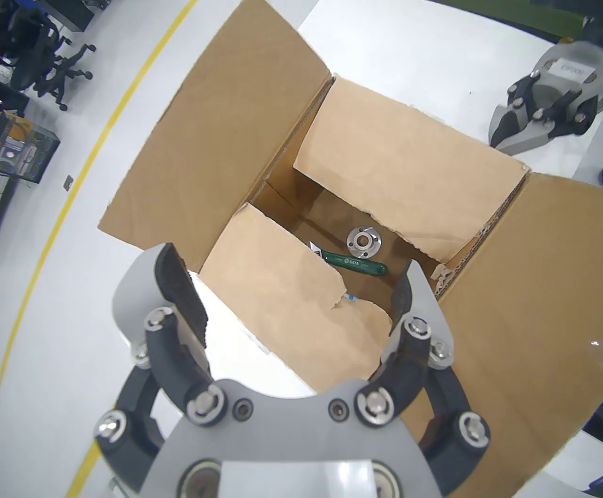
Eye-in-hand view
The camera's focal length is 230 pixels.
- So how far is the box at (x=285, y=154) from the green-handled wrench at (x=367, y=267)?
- 21.3 cm.
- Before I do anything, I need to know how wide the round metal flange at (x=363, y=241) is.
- 5.6 cm.
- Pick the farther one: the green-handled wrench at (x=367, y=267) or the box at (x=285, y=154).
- The green-handled wrench.
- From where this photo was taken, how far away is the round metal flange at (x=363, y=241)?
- 38.5 cm.
